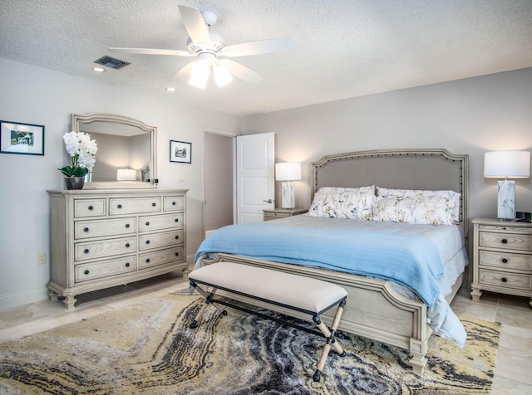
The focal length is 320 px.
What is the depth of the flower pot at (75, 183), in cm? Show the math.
Endpoints: (65, 183), (84, 183)
Actual size ≈ 19.7 cm
Apparent size = 84 − 65 = 19 px
Distance from the camera = focal length × actual size ÷ apparent size = 320 × 19.7 ÷ 19 = 331.8 cm
